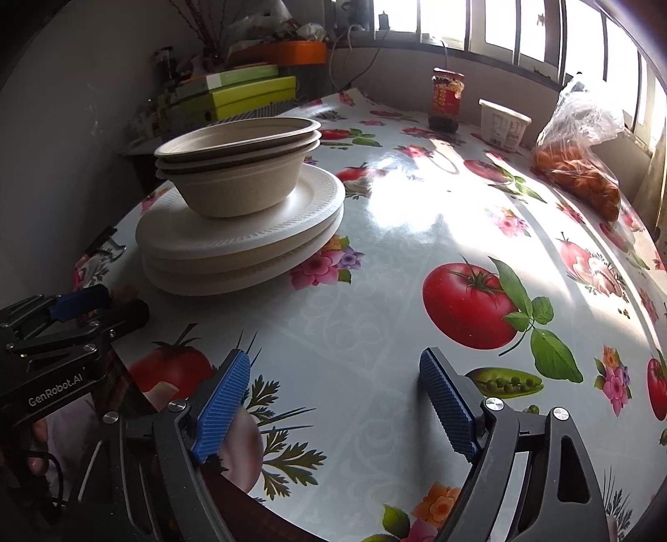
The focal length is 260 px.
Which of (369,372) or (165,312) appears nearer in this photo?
(369,372)

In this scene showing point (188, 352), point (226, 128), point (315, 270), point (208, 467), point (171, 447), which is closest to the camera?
point (171, 447)

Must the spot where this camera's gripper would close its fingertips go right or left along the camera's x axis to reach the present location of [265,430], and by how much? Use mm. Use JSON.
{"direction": "left", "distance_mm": 31}

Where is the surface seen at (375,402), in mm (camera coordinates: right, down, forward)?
(19, 55, 107)

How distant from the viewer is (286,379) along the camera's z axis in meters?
0.12

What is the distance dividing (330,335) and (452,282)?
0.284ft

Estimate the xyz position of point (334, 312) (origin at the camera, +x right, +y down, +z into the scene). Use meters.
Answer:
(0.001, 0.017, 0.142)

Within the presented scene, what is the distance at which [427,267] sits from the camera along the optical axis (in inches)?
6.43

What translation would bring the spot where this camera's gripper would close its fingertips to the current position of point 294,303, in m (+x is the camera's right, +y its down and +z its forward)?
(-0.023, -0.025, 0.018)

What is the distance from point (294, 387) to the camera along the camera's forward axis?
4.47 inches

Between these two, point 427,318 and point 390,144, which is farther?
point 390,144

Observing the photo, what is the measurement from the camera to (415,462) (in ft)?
0.28

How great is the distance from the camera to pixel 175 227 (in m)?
0.17

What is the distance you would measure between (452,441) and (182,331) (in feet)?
0.50

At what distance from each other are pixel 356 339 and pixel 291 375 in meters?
0.04

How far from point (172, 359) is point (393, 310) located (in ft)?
0.43

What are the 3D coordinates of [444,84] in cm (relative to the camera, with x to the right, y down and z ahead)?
(21.5, -38.3, 34.7)

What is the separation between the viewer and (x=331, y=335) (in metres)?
0.13

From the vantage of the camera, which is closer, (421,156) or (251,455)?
(251,455)

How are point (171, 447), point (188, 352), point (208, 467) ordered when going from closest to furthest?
point (171, 447), point (208, 467), point (188, 352)

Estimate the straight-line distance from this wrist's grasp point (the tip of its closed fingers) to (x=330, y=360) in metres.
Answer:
0.007

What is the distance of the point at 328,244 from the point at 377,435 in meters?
0.13

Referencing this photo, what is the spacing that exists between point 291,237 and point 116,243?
225 mm

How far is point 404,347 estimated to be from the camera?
126 mm

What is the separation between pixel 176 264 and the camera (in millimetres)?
133

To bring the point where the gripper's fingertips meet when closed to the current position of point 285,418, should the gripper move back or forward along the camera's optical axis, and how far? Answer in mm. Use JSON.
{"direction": "back", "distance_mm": 26}

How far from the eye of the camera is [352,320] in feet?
0.45
